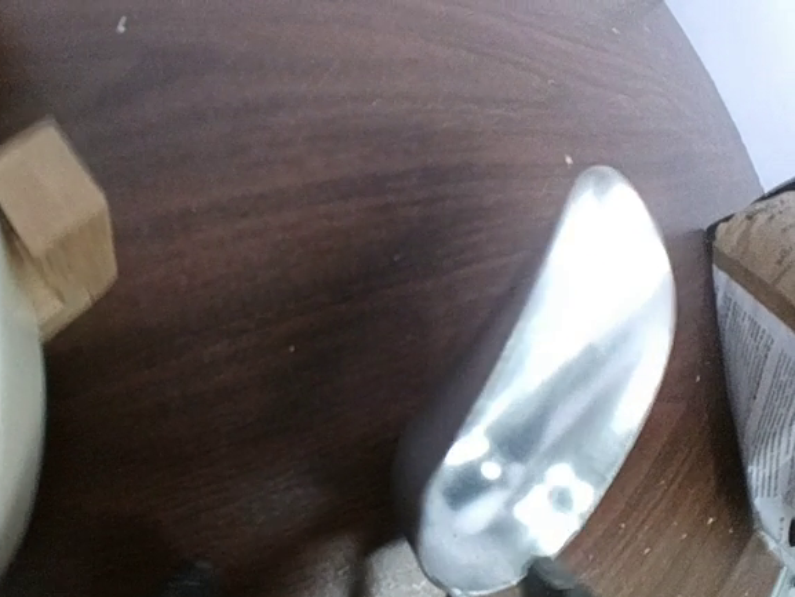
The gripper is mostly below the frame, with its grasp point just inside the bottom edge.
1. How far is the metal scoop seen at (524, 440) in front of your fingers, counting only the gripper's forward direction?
1.3 centimeters
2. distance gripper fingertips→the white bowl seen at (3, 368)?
8.3 centimeters
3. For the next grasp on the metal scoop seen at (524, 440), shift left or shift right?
right
